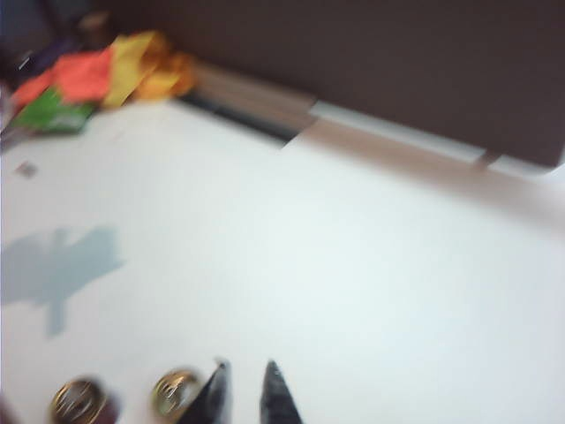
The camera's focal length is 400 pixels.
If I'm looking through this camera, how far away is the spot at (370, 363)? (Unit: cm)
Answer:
It's 43.5 centimeters away.
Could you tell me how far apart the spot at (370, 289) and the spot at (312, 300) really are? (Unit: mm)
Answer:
About 75 millimeters, straight-line.
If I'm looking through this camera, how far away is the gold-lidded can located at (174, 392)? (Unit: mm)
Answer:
Somewhere near 396 millimeters.
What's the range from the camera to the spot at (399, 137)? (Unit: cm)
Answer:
75.6 centimeters.
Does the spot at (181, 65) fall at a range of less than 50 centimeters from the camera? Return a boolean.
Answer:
false
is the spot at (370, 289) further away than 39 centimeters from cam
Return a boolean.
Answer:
true
